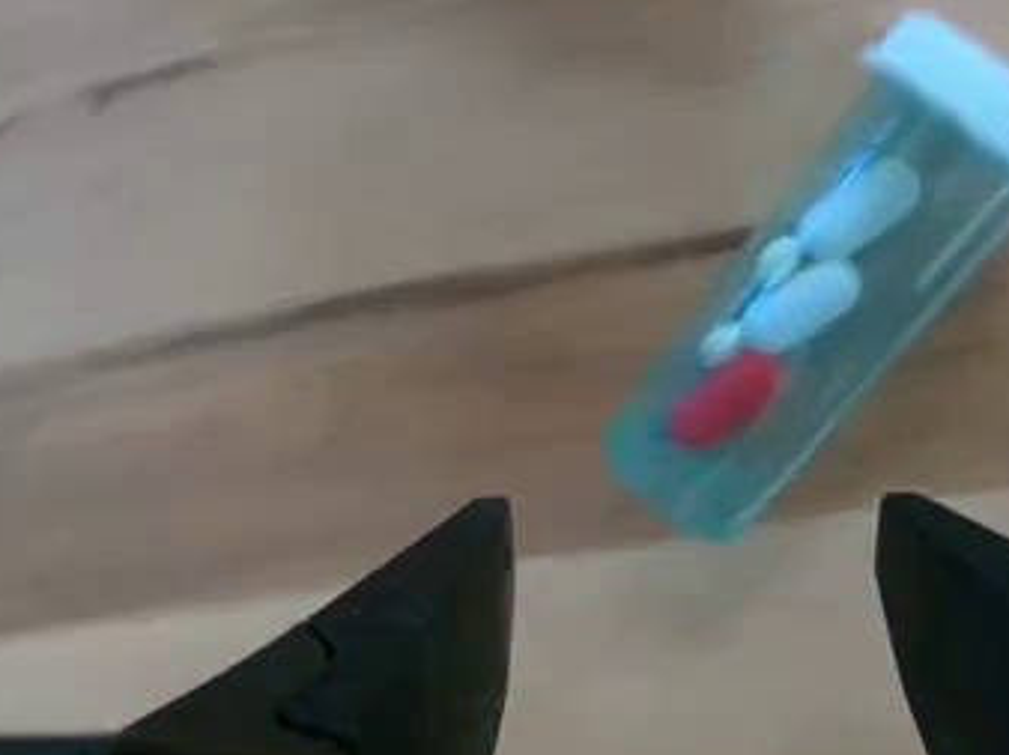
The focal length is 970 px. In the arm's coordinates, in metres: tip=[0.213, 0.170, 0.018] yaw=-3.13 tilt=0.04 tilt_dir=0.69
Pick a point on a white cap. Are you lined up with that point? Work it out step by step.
White cap: at (983, 102)
Spot straight below the gripper: (703, 438)
Error right in the picture ~ 0.031 m
Error up in the picture ~ 0.045 m
Picture right, in the arm's axes = (cos(yaw), sin(yaw)) = (cos(-3.13), sin(-3.13)) = (-1.000, -0.012)
Picture up, in the arm's axes = (-sin(yaw), cos(yaw)) = (0.012, -1.000)
Move = error right * picture right + error up * picture up = 0.031 * (-1.000, -0.012) + 0.045 * (0.012, -1.000) = (-0.030, -0.045) m
New position = tip + move = (0.213, 0.170) + (-0.030, -0.045) = (0.183, 0.125) m
Distance to move = sqrt((-0.030)**2 + (-0.045)**2) = 0.054 m
Lined up (within 0.02 m)? 0.054 >= 0.02, so no
